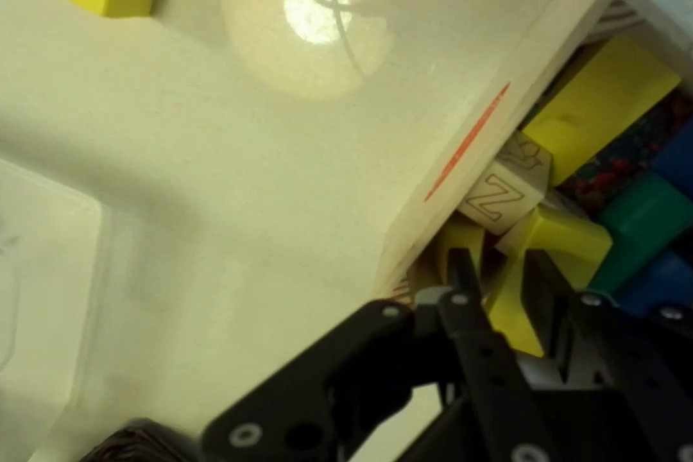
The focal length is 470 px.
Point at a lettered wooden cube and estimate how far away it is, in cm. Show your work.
Position in the image: (500, 195)
Opposite edges: (483, 226), (542, 147)
Apparent size = √((542 - 483)² + (226 - 147)²) = 99 px
Real size ≈ 4.2 cm
Depth = focal length × real size / apparent size = 470 × 4.2 / 99 = 19.9 cm
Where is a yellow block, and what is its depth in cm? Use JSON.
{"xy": [564, 233], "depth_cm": 17.6}
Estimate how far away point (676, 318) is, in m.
0.117
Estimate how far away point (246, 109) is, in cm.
20.9
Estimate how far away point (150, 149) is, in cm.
22.0
